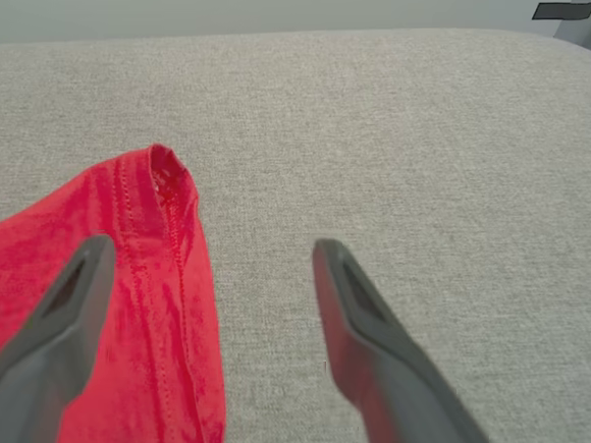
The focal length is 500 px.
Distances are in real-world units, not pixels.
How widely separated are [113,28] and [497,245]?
47.8 centimetres

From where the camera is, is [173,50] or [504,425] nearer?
[504,425]

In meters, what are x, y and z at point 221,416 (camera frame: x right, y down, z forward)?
(-0.024, 0.063, 0.161)

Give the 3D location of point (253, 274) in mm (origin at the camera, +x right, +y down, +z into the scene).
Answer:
(-17, 21, 203)

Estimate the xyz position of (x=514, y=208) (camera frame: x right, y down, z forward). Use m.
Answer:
(0.098, -0.006, 0.252)

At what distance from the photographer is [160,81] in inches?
11.75

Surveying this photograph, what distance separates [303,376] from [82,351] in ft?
0.369

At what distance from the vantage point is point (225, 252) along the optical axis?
0.683 feet

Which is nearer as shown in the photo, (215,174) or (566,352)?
(566,352)

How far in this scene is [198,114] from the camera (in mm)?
275

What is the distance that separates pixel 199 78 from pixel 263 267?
155mm

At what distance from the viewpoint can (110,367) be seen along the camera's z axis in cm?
16.5

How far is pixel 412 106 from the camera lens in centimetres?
30.4

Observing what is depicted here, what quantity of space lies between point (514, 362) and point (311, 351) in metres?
0.072

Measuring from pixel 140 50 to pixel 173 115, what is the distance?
9.6cm

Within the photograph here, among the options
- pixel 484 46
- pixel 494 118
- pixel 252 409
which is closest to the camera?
pixel 252 409

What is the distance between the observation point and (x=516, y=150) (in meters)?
0.286

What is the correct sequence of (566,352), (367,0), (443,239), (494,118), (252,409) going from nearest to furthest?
(252,409) → (566,352) → (443,239) → (494,118) → (367,0)

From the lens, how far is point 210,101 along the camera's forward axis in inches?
11.24

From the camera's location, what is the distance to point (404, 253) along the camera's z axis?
0.731ft

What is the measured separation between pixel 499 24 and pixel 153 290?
56.2 centimetres

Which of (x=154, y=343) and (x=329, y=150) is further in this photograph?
(x=329, y=150)

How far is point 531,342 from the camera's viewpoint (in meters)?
0.204
